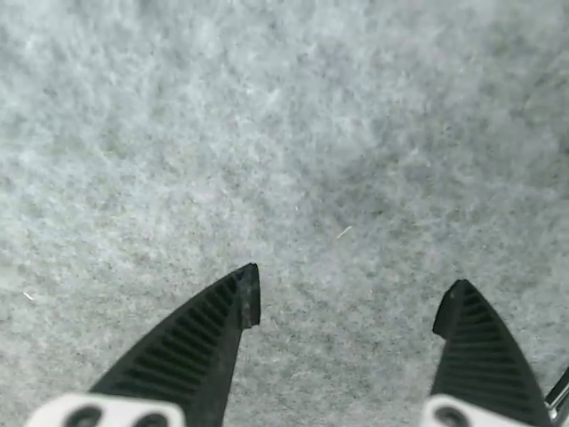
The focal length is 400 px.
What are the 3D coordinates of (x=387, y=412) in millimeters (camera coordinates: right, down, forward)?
(49, 93, 186)

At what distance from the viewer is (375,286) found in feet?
0.515

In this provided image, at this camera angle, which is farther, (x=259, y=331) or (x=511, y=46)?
(x=259, y=331)

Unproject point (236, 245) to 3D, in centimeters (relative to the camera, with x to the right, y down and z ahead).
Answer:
(-1.7, 1.3, 15.1)

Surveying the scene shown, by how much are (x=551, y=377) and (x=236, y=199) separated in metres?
0.157

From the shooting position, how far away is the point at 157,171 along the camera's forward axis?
139 millimetres

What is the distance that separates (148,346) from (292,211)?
7.1 cm

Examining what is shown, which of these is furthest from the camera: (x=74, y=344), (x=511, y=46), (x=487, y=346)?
(x=74, y=344)

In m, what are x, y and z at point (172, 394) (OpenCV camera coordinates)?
(-0.022, 0.037, 0.082)

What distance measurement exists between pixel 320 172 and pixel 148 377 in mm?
83

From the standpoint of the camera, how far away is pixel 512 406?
0.078 m

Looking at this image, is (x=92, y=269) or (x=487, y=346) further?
(x=92, y=269)

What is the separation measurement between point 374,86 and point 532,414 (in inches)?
3.69

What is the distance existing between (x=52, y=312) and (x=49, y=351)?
0.022 m

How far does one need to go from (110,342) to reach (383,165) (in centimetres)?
13.3

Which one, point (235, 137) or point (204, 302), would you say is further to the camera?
point (235, 137)

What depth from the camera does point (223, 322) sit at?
0.102 meters

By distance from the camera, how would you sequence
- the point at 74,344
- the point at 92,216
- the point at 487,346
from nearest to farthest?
the point at 487,346
the point at 92,216
the point at 74,344

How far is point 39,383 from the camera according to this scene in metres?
0.183

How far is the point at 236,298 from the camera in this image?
0.361 ft

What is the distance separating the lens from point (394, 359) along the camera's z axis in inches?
6.79

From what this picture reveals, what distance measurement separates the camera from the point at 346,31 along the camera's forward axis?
0.393ft

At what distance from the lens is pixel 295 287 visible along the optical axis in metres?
0.158
